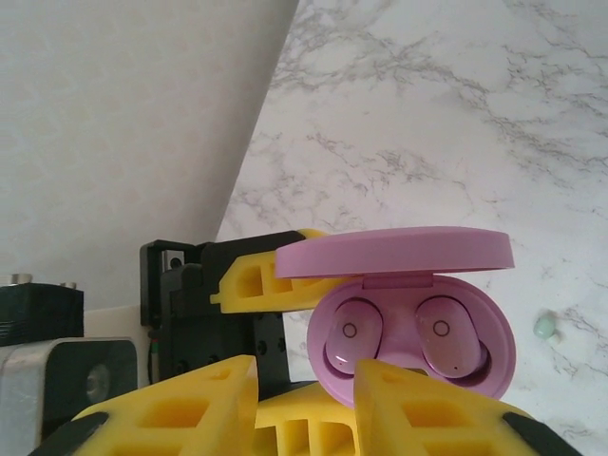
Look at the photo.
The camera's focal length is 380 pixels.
shift to point the gripper at the lid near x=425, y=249: 24 mm to the right, then 36 mm up
range to the pink earbud near x=355, y=332 from gripper tips: 23 mm
